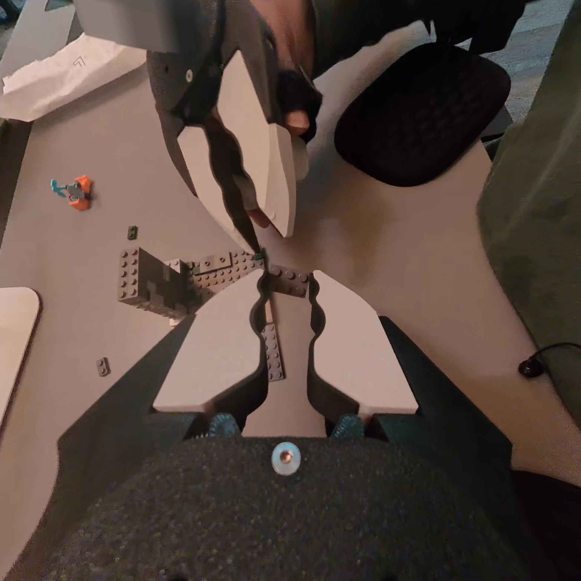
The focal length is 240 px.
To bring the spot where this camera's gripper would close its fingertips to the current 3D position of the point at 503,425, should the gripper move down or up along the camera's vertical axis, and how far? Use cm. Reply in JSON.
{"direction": "down", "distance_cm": 10.8}

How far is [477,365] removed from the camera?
0.19 meters

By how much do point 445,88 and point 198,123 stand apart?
26.2cm

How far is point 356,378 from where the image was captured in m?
0.07

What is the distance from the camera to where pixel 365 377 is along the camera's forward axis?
7.1 cm

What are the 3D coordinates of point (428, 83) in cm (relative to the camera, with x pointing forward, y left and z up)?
(26.0, -14.7, 22.0)

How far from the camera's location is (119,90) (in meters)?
0.36

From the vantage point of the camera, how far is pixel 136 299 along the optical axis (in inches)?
6.91

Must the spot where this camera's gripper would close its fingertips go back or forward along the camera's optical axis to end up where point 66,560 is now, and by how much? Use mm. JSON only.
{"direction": "back", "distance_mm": 107}

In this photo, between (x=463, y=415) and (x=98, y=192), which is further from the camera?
(x=98, y=192)

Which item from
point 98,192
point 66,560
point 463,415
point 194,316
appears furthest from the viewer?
point 98,192

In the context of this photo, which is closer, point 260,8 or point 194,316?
point 194,316

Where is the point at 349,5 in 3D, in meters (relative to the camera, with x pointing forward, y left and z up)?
(0.177, -0.043, 0.207)

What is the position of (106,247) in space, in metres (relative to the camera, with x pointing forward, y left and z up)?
(0.277, 0.210, 0.049)

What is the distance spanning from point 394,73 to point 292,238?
221 millimetres

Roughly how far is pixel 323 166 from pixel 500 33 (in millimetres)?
239

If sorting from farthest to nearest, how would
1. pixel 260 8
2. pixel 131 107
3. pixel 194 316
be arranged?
pixel 131 107
pixel 260 8
pixel 194 316

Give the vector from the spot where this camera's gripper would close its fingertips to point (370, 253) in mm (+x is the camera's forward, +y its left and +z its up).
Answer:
(90, -78, 27)

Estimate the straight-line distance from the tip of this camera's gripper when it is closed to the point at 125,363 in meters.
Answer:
0.20

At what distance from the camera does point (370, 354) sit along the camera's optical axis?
7.8cm

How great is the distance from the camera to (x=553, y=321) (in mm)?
170

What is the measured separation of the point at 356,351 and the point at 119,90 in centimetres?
50.5

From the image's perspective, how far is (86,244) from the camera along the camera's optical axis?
0.926ft

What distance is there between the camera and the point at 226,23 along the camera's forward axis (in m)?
0.12

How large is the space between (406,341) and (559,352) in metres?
0.17
